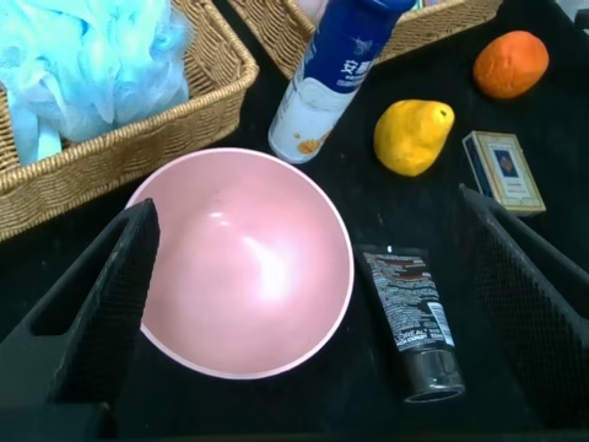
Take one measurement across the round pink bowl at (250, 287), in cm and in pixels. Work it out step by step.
Physical size ≈ 14.6 cm
Edge pixels: (231, 149), (256, 377)
Apparent size = sqrt((256 - 231)^2 + (377 - 149)^2) = 229 px
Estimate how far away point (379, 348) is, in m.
0.317
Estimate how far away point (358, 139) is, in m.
0.403
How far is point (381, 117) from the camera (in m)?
0.426
